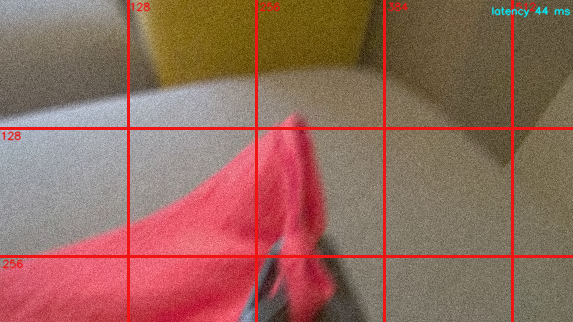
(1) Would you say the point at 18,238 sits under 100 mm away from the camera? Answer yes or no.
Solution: no
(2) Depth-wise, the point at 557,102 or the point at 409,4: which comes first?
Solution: point at 409,4
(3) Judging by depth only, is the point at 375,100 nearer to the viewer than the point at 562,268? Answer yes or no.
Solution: no
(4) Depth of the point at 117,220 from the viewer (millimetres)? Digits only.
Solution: 237
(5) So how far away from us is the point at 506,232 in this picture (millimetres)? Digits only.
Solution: 254
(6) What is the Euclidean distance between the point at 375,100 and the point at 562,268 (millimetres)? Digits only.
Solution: 212
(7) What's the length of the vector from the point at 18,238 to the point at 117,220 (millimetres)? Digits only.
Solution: 58
